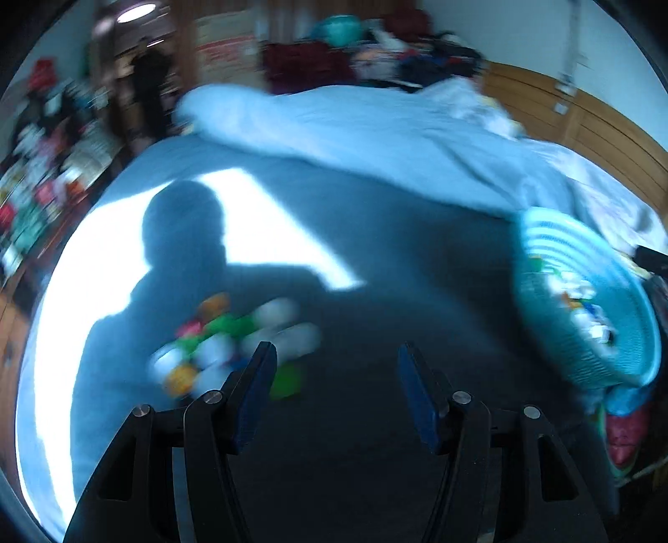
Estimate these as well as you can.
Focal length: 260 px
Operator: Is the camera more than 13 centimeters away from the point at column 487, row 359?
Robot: yes
